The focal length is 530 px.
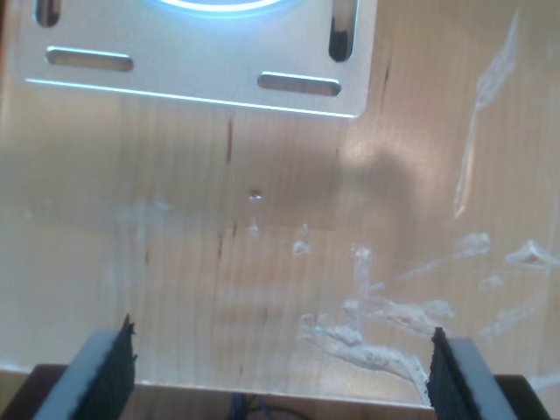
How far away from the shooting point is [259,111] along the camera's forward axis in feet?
0.667

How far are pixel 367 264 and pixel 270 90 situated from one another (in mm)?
77

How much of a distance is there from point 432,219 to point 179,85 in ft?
0.359

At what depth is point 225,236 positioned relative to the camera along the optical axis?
206 mm

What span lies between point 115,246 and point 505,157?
15.5 cm

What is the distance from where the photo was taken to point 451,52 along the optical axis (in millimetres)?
207

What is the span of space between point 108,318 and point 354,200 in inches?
4.16

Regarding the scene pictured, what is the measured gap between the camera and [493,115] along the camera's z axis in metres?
0.209

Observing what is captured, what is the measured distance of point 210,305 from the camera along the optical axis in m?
0.208

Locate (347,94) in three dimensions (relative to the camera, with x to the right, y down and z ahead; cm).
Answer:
(2.3, -4.2, 19.9)

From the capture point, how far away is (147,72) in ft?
0.636

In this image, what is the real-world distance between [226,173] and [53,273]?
0.076 m

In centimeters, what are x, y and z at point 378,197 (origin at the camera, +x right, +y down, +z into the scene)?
(3.6, -0.4, 20.9)

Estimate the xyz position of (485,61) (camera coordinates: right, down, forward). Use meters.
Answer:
(0.077, -0.057, 0.208)

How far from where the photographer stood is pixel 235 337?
0.209 m

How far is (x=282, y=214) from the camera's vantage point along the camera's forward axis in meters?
0.207

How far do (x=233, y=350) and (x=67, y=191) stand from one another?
3.45 inches

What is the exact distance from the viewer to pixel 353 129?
0.206 metres
